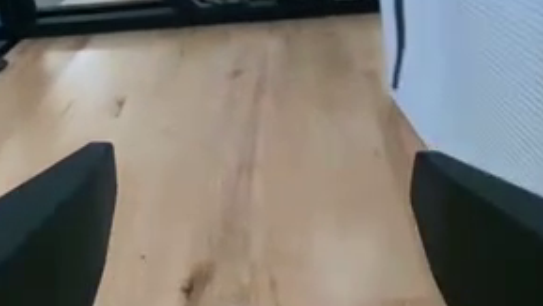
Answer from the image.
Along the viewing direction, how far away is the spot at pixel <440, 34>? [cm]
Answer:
38.0 centimeters.
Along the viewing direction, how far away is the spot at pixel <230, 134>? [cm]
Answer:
50.2 centimeters.
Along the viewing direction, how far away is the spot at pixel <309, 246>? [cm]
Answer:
37.7 centimeters.
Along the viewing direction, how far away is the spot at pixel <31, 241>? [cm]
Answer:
7.3 centimeters.
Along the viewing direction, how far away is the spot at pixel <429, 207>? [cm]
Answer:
10.6 centimeters.
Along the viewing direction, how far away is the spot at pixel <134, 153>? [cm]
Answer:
48.4 centimeters.
